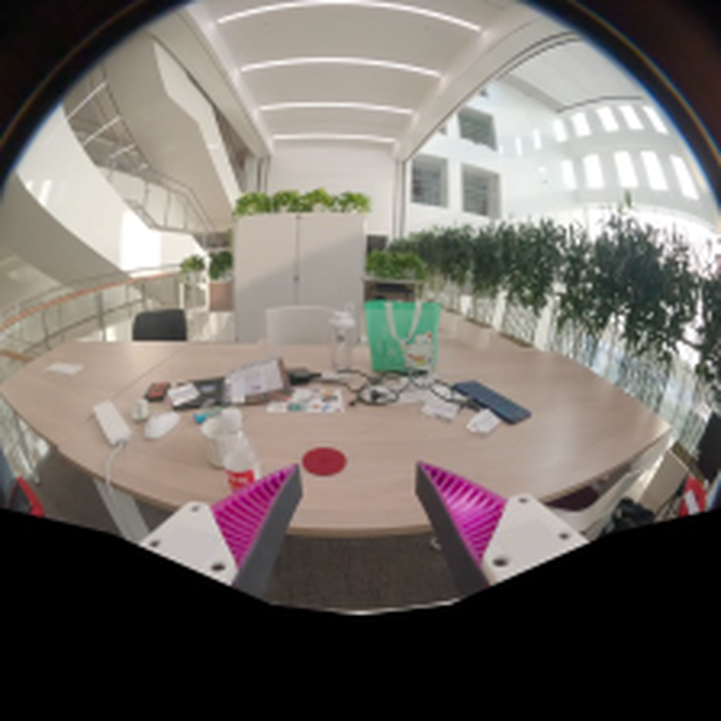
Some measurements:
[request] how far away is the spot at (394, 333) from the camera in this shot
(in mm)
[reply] approx. 953mm
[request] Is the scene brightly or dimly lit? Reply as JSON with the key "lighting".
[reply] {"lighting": "bright"}
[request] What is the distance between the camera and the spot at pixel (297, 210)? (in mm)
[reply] approx. 2826mm
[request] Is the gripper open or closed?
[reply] The gripper is open.
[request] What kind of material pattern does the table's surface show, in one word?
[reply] Wood
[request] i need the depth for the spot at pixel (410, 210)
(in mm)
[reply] approx. 5689mm
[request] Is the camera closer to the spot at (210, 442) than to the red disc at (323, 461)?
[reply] yes
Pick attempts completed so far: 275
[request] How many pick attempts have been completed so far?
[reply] So far, 275 pick attempts have been completed.
